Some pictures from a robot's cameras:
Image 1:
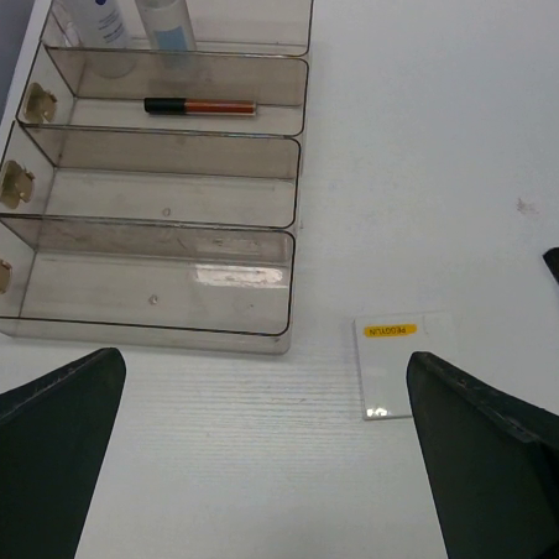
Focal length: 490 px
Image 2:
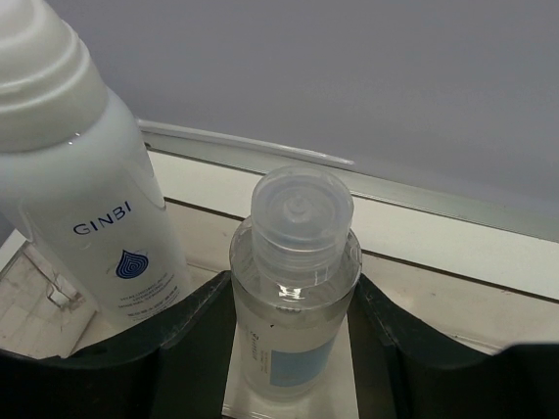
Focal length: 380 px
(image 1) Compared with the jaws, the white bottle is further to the left in the image.
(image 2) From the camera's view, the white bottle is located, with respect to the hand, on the left.
